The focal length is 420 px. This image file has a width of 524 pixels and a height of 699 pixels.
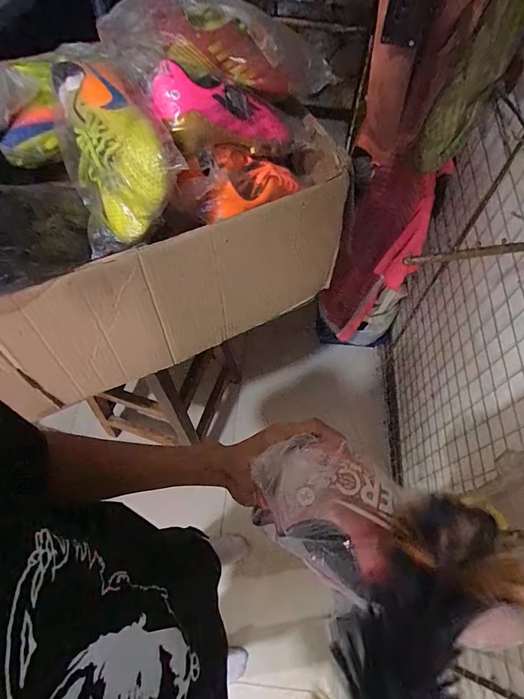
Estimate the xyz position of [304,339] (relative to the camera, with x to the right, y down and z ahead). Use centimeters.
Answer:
(17.2, -3.9, 172.4)

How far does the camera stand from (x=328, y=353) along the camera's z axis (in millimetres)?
1729

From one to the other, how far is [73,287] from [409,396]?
1161 mm

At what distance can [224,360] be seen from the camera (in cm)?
158.5

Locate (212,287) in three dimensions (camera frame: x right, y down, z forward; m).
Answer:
(-0.076, -0.095, 0.651)

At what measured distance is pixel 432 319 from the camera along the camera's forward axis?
4.039ft

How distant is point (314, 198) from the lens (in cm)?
63.4

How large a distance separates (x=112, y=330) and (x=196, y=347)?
0.532 ft

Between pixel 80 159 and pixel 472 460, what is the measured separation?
0.96 metres

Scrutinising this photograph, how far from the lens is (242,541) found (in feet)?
4.69

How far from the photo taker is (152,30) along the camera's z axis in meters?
0.57

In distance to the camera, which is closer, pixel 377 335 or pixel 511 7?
pixel 511 7

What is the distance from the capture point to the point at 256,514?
37.4 cm

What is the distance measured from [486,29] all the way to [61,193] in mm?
682

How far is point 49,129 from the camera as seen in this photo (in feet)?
2.01

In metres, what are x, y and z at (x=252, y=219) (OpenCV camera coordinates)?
(-0.014, -0.188, 0.610)

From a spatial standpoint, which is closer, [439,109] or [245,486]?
[245,486]

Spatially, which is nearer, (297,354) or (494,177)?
(494,177)

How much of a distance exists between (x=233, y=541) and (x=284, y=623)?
288 mm

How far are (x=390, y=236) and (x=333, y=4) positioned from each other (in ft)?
4.08

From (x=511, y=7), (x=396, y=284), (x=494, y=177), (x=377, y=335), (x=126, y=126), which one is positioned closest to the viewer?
(x=126, y=126)

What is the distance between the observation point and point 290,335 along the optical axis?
5.623ft

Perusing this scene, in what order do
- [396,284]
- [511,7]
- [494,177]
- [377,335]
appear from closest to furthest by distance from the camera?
[511,7] → [494,177] → [396,284] → [377,335]
